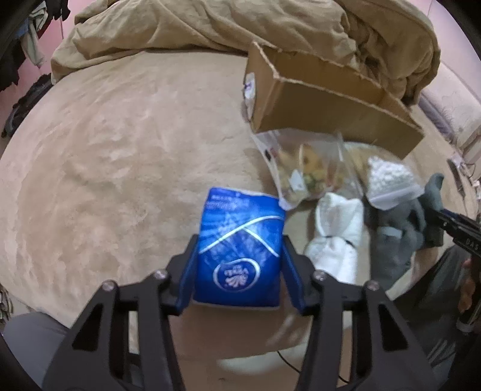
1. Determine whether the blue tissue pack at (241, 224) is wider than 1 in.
yep
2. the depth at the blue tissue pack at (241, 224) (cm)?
10.9 cm
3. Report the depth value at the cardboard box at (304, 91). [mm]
116 mm
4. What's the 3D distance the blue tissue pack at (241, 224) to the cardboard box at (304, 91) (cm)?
10.6 cm
